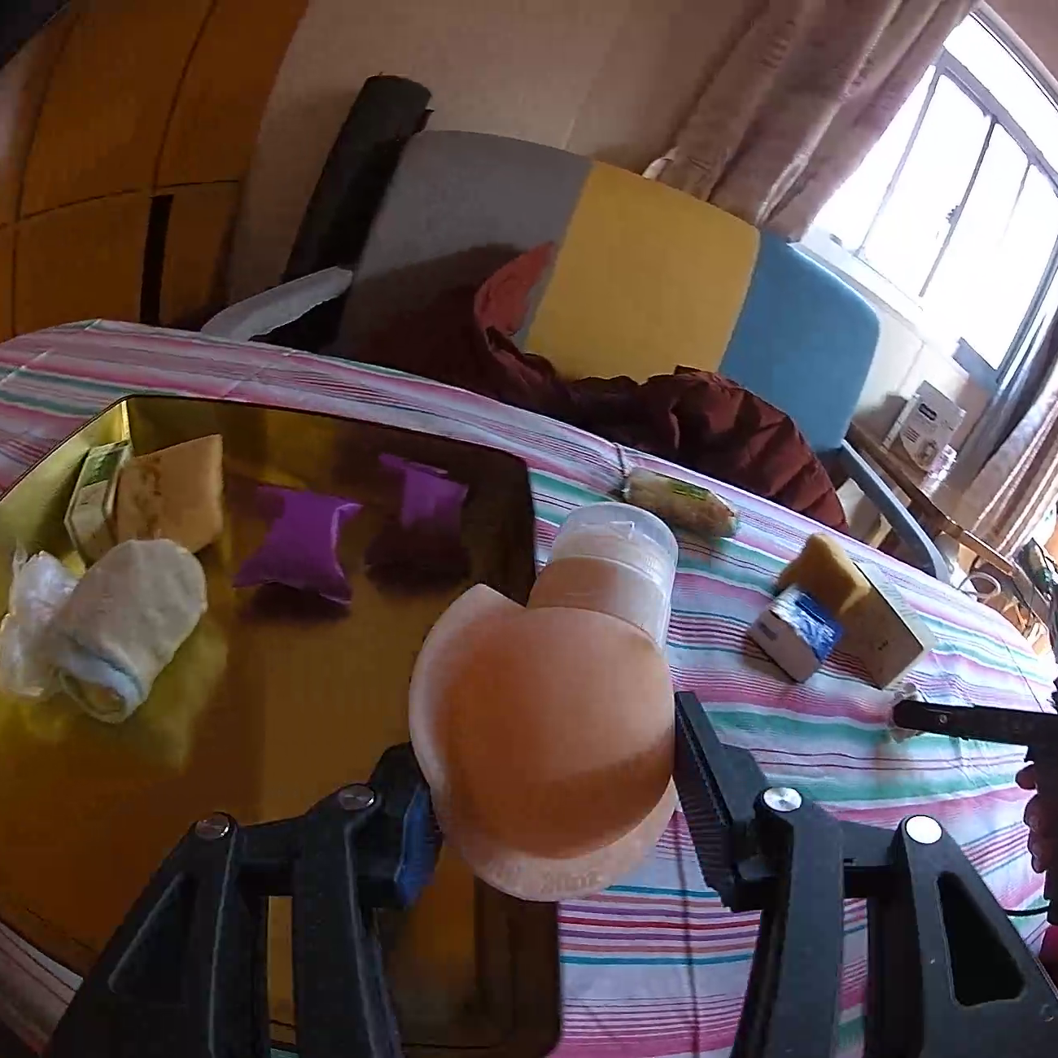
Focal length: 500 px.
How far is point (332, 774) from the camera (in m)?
0.163
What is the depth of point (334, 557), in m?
0.205
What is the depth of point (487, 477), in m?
0.282
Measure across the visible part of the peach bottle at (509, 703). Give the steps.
Physical span: about 5.4 cm
Endpoints: (408, 703), (673, 703)
Span in the image = 673 - 408 = 265 px
